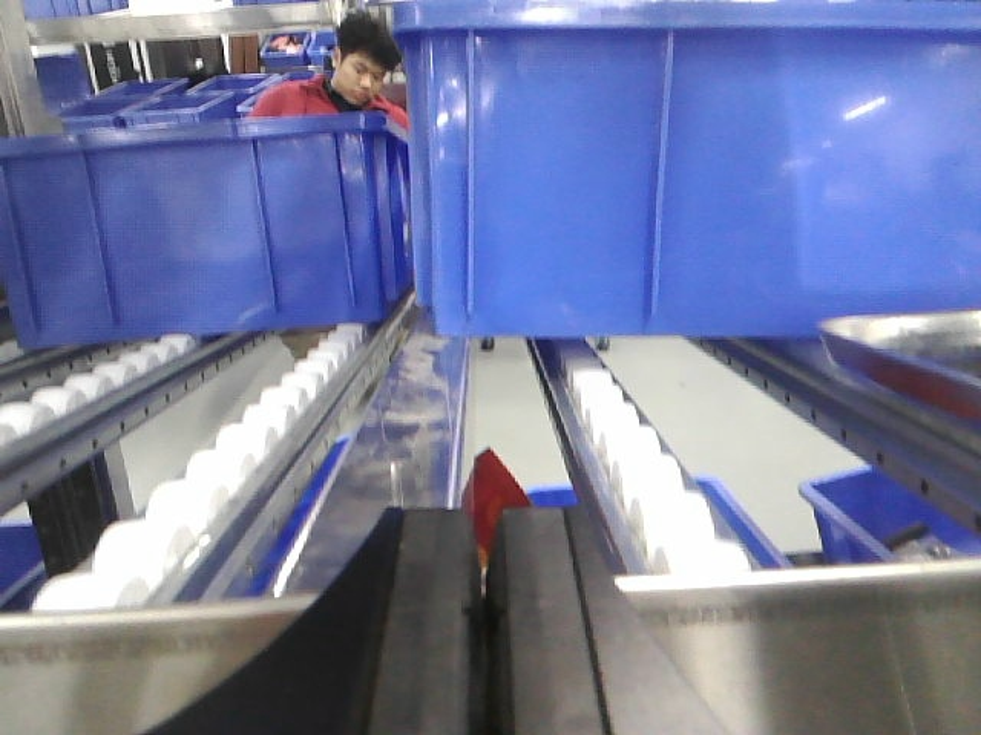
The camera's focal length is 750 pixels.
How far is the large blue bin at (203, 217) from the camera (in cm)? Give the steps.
Physical size: about 16.9 cm
Endpoints: (196, 126), (212, 332)
Size in pixels = sqrt((212 - 196)^2 + (332 - 126)^2) = 207 px
Distance = focal length * physical size / size in pixels = 750 * 16.9 / 207 = 61.2 cm
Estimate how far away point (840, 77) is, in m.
0.39
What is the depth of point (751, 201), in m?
0.41
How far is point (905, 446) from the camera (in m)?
0.34
